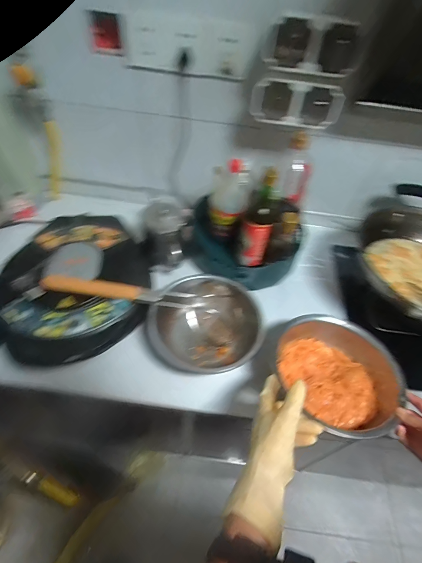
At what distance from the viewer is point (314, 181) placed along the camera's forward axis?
0.854 metres

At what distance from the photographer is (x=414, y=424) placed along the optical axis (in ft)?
1.508

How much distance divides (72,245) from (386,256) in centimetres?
70.4

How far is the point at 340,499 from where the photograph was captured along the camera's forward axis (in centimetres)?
112.4

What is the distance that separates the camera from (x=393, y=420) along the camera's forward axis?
0.482 m

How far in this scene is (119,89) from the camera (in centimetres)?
71.6

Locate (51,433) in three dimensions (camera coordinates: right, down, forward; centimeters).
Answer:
(-55.9, 53.3, 106.2)

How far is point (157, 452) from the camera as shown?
3.609 feet

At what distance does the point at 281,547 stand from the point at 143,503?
95.0cm

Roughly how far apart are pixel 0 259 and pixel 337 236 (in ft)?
2.940

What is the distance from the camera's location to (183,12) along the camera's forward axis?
0.569 meters

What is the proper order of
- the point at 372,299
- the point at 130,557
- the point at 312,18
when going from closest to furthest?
the point at 312,18 → the point at 372,299 → the point at 130,557

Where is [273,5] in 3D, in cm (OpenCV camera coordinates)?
(10.6, -46.7, 51.2)

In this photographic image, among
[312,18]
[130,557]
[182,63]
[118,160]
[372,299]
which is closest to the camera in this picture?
[312,18]

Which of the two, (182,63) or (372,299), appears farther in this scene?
(372,299)

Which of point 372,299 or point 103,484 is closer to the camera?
point 372,299

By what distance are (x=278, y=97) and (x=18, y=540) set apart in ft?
5.074

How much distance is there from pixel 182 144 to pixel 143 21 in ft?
0.786

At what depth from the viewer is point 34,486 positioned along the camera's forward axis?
722mm

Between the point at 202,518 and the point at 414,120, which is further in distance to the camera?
the point at 202,518

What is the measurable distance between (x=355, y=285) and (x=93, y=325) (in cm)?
61.7

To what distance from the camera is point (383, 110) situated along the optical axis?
2.017 feet

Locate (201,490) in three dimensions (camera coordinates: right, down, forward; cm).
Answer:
(-3.3, 73.2, 105.9)
